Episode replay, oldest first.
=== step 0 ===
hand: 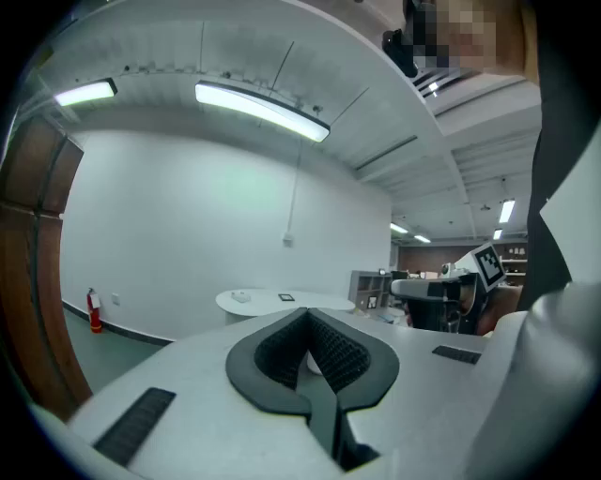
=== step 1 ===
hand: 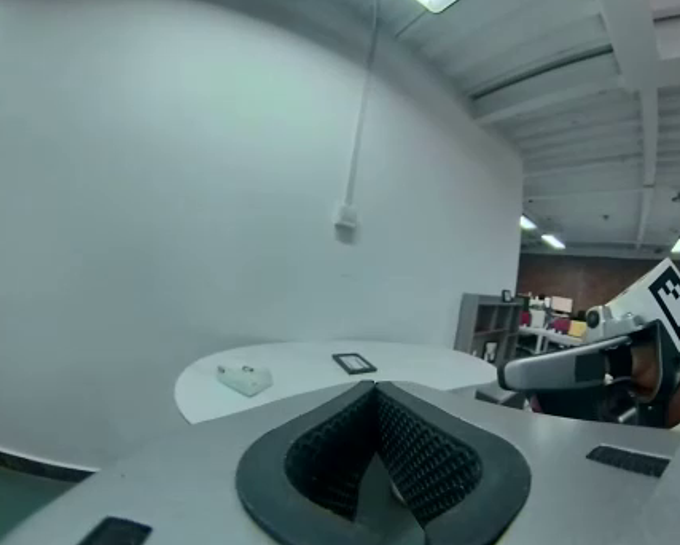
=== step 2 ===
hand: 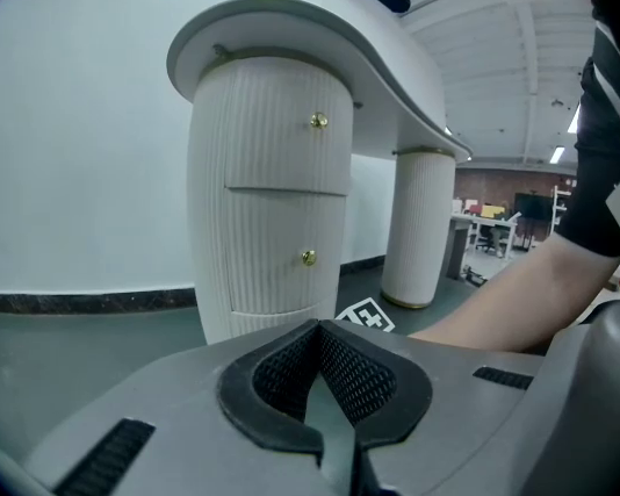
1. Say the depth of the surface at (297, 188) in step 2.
I'd say 0.8 feet.
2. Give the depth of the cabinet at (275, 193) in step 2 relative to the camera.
Looks like 0.8 feet.
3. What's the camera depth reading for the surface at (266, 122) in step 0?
The surface at (266, 122) in step 0 sits about 4.2 feet away.
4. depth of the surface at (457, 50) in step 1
3.4 feet, roughly.
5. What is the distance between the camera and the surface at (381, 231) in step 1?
3.7 feet from the camera.
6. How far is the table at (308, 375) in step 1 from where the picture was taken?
Looks like 2.4 feet.
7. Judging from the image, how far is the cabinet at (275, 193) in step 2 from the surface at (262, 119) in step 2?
Close to 0.4 feet.
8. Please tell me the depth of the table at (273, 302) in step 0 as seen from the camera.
Close to 3.4 feet.
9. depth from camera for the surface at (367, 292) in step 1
Looks like 3.7 feet.
